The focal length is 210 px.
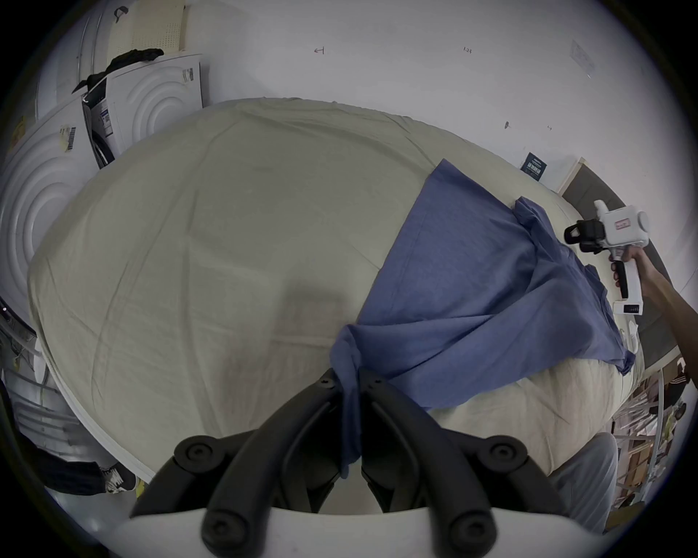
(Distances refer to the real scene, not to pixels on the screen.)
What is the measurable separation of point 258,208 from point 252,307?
0.369 feet

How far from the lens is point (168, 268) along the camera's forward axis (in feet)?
0.46

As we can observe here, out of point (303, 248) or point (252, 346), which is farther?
point (303, 248)

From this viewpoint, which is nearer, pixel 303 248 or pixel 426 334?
pixel 426 334

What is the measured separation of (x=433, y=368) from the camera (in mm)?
130

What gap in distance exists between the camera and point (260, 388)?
10.8 cm

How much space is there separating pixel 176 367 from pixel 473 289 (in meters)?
0.26

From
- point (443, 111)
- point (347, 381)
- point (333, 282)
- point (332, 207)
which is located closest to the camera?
point (347, 381)

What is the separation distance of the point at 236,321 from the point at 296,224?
0.344 feet

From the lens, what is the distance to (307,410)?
0.07 metres

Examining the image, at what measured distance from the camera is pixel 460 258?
7.79 inches

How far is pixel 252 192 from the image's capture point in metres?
0.21

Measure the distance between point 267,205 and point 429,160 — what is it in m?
0.33

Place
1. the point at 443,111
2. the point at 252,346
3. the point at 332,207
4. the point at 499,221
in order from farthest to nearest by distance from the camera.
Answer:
the point at 443,111, the point at 499,221, the point at 332,207, the point at 252,346

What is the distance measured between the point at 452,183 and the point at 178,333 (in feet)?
1.32

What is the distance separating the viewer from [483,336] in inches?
5.64

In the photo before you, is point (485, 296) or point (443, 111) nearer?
point (485, 296)

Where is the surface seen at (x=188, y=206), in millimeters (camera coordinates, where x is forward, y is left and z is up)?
(183, 186, 85)

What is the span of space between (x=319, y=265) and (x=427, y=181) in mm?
232

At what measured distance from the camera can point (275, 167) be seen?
24.2 cm

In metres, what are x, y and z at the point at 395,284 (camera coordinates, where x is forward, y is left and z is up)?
(0.167, -0.038, -0.004)

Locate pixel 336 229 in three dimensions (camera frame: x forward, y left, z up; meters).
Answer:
(0.191, 0.012, 0.047)

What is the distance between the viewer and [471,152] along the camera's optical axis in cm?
53.5
